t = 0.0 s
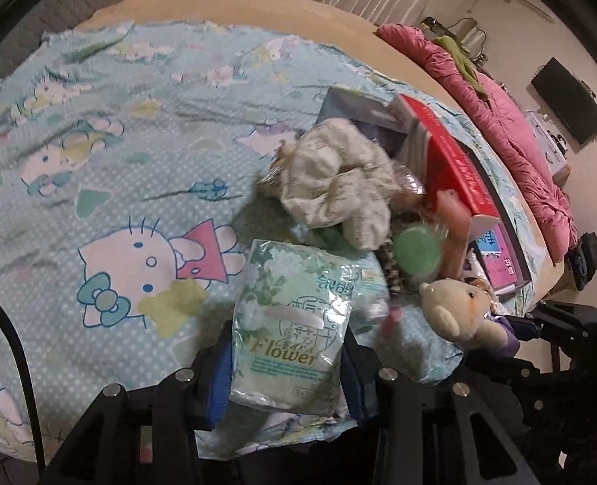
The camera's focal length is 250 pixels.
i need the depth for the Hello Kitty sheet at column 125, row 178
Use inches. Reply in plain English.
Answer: The camera is 6.3 inches from the Hello Kitty sheet at column 125, row 178.
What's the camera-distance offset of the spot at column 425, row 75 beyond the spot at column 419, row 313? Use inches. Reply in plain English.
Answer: by 22.1 inches
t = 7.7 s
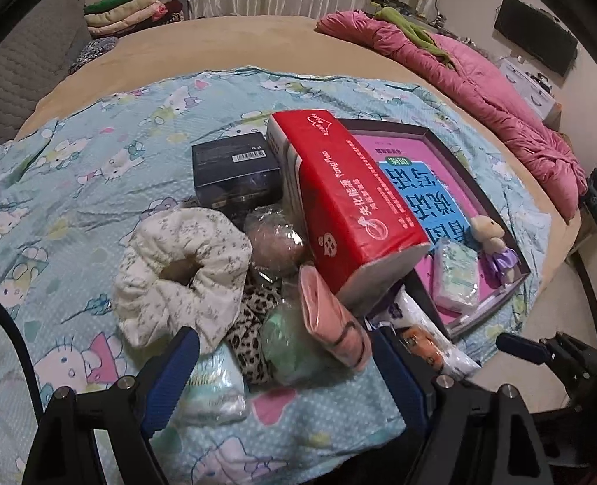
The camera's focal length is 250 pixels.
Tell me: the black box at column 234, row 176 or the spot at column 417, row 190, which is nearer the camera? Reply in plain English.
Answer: The black box at column 234, row 176 is closer.
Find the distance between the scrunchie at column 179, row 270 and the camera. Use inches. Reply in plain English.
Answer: Close to 6.3 inches.
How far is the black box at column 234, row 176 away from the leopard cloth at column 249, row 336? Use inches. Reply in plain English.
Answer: About 5.0 inches.
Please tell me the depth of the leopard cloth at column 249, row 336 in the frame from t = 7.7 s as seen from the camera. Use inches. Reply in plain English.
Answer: Depth: 6.5 inches.
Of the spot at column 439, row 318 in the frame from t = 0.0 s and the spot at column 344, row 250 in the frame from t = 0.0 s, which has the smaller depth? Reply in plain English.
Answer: The spot at column 439, row 318 in the frame from t = 0.0 s, I think.
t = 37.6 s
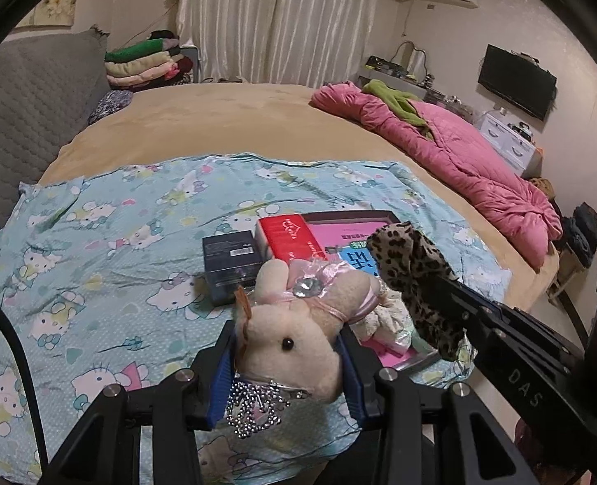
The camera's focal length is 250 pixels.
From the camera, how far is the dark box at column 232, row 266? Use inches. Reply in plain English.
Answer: 12.3 inches, roughly.
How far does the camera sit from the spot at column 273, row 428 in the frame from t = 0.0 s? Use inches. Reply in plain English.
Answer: 5.4 inches, roughly.
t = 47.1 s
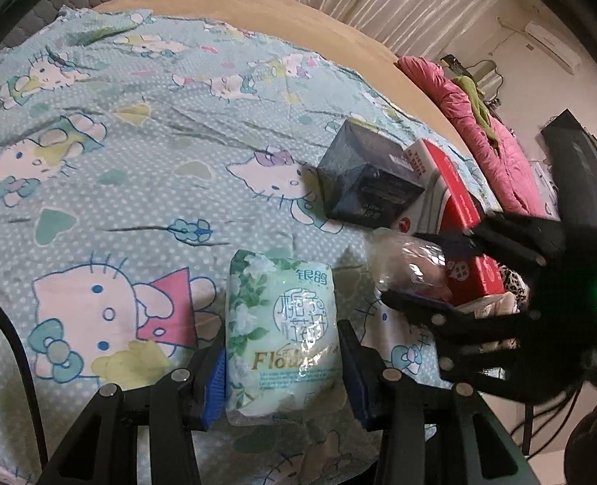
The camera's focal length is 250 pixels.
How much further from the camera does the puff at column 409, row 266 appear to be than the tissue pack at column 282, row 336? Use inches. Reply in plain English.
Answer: Approximately 2.7 inches.
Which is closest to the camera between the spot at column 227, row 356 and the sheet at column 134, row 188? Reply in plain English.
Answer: The spot at column 227, row 356 is closer.
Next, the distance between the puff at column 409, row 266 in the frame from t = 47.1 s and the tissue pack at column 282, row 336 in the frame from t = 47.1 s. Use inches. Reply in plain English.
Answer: That's roughly 4.4 inches.
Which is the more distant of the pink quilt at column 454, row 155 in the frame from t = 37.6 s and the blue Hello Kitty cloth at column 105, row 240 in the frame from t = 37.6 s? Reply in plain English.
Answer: the pink quilt
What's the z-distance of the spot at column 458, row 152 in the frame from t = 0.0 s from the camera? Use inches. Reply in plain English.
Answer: It's about 9.0 inches away.
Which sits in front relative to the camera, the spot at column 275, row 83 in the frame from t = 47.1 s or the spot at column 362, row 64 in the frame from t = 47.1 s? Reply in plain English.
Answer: The spot at column 275, row 83 in the frame from t = 47.1 s, it seems.
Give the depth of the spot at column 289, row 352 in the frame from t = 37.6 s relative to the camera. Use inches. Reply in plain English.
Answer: That's 3.5 inches.
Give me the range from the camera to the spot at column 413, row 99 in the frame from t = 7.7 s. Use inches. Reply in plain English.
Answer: It's roughly 21.3 inches from the lens.
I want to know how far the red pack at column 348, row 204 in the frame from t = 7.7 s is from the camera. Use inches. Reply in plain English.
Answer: Its depth is about 6.6 inches.
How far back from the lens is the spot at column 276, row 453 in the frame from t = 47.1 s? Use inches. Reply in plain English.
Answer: 4.4 inches, roughly.
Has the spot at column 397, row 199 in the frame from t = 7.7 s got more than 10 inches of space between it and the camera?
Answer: no
